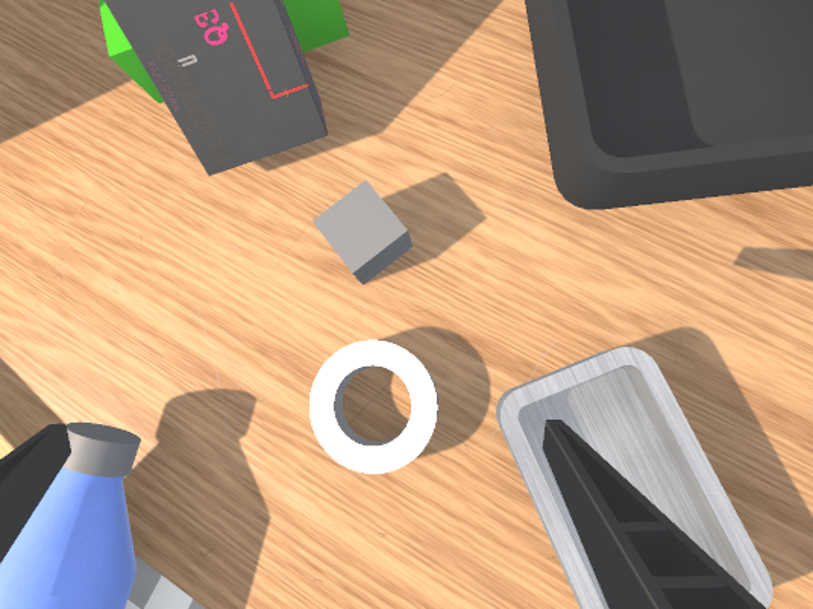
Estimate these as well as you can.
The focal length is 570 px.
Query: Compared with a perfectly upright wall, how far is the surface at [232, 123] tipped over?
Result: 32°
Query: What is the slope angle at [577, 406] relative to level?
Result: 0°
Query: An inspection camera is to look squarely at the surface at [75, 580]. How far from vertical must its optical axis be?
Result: 51°
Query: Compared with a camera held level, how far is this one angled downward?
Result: 81°
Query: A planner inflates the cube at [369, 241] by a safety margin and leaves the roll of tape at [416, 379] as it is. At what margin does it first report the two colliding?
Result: 2.7 cm
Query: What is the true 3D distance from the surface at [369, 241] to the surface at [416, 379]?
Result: 6.0 cm
